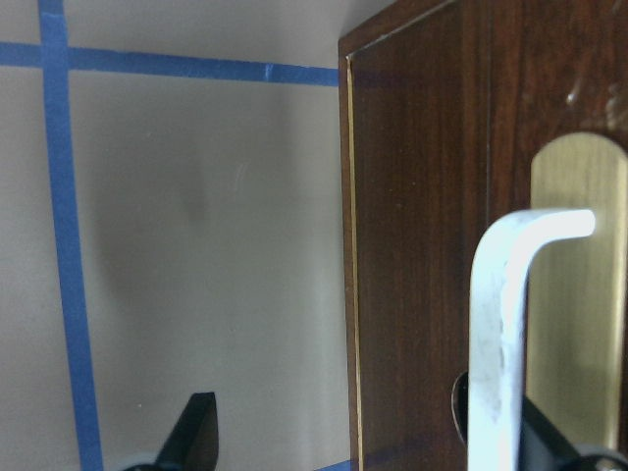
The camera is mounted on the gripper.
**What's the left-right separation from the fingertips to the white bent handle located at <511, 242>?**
38 millimeters to the right, approximately.

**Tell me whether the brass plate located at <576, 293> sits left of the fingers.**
no

